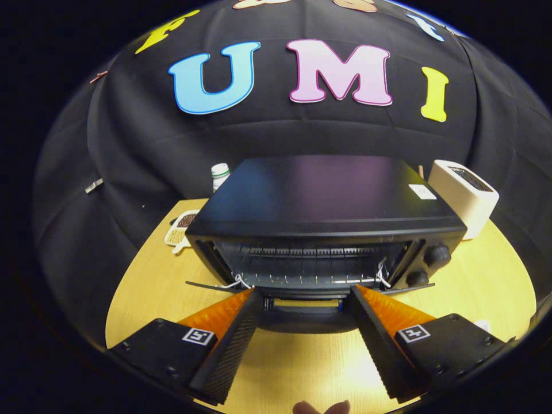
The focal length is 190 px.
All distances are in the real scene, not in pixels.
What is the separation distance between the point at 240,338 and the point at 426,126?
0.886 m

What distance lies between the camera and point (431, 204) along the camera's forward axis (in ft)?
0.579

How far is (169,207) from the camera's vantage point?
2.745ft

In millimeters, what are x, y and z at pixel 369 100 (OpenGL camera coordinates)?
(302, 438, -498)

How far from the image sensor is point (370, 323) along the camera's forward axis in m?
0.079

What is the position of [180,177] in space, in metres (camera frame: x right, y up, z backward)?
(-0.422, 0.146, -0.741)

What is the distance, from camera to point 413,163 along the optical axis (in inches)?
24.55

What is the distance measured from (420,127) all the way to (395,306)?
79.0 cm

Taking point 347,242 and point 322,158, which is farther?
point 322,158

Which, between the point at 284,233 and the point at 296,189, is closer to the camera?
the point at 284,233

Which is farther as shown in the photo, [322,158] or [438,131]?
[438,131]

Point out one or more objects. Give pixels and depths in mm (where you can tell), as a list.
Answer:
- toaster oven [326, 213]: 191 mm
- small dish [181, 227]: 496 mm
- wire rack [309, 267]
- table [480, 282]
- white toaster [467, 195]: 257 mm
- knobs [436, 254]: 158 mm

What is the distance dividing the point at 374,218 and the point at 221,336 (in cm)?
17.8

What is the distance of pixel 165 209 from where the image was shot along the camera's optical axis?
84.1 centimetres

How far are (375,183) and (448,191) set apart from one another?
31.6 cm

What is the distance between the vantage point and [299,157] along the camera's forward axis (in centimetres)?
33.9

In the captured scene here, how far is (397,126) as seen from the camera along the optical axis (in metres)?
0.543

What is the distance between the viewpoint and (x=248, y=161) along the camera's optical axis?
36.1 cm
